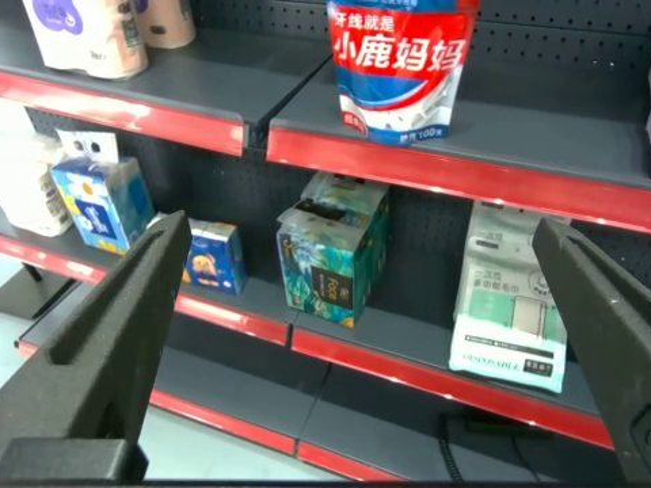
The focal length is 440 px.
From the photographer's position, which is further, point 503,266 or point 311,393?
point 311,393

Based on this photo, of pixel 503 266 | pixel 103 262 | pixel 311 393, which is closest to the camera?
pixel 503 266

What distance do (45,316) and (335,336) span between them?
84.5 cm

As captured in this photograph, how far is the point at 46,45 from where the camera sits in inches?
23.69

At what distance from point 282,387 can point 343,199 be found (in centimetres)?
53.0

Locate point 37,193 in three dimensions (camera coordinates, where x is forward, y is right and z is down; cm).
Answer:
(85.7, -54.9, -9.7)

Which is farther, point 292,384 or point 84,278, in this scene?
point 292,384

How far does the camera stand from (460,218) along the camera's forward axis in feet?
2.765

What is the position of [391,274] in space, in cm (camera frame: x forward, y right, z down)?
(86.0, 12.8, 6.0)

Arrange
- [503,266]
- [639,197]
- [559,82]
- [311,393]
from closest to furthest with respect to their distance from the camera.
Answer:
[639,197] < [559,82] < [503,266] < [311,393]

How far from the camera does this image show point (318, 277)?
71.1 centimetres

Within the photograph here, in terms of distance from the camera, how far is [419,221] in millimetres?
876

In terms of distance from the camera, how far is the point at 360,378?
3.488 feet

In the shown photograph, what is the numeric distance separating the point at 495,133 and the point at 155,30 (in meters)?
0.518

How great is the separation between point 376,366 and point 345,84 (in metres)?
0.454

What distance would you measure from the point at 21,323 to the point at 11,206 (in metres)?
0.552

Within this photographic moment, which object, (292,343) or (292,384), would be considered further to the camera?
(292,384)

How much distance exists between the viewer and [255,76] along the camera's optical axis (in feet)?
2.012

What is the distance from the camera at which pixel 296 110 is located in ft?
1.772

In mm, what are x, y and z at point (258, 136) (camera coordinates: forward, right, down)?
(526, -78, -126)

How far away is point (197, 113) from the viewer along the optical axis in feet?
1.766

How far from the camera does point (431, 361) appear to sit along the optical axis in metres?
0.716

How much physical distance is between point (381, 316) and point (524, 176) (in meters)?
0.403
